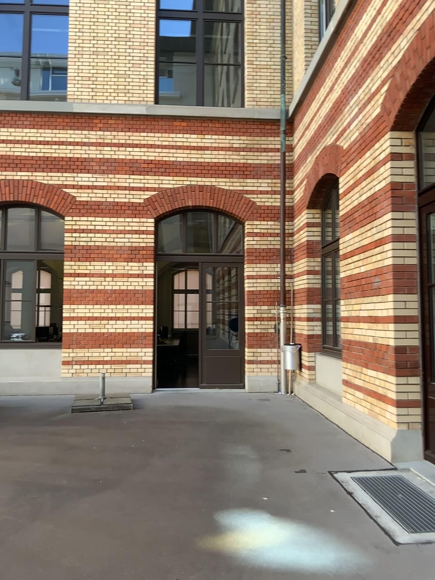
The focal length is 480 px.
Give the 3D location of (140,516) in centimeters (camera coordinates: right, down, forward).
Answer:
(-54, 157, 332)

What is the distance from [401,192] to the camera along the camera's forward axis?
4.66 metres

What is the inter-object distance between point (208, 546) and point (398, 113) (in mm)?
4056

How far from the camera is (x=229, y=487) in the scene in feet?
12.6

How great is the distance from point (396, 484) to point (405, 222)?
2.35 metres

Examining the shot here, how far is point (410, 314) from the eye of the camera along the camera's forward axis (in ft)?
14.8

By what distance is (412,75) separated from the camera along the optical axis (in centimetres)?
421

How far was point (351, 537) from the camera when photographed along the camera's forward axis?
297 centimetres

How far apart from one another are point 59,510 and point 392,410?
124 inches

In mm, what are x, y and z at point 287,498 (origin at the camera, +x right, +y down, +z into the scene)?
(517, 1567, 3604)

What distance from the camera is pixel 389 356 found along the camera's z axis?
4.78 metres

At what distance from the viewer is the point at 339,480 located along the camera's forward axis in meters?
3.95

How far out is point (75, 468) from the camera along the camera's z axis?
169 inches

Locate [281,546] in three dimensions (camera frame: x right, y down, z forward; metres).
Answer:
(0.37, 1.53, 2.87)

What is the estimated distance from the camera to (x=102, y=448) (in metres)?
4.90
